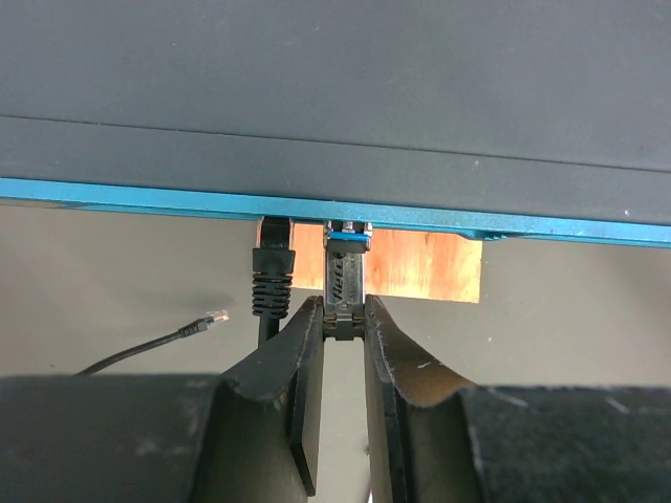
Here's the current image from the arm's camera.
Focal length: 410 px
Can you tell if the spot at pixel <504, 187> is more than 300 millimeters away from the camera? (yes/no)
No

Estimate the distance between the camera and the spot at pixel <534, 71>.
117 millimeters

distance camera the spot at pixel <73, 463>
30 millimeters

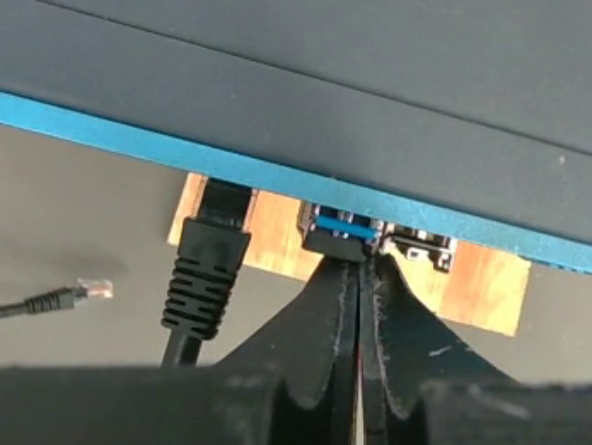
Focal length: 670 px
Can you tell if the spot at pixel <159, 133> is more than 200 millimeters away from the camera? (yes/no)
No

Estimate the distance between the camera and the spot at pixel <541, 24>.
114 millimeters

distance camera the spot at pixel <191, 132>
109 millimeters

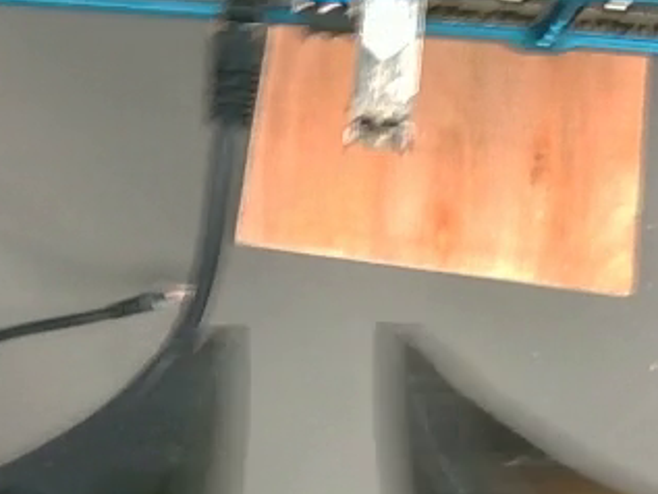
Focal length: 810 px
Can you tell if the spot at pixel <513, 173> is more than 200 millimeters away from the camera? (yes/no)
Yes

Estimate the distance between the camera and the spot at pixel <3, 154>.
468 millimeters

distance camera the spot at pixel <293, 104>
469 millimeters

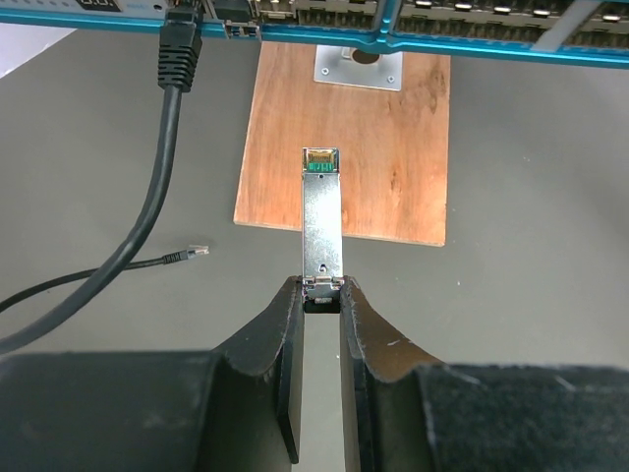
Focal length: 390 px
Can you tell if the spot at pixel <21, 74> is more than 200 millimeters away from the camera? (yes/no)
Yes

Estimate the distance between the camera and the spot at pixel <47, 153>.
408 millimeters

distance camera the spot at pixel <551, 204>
431 millimeters

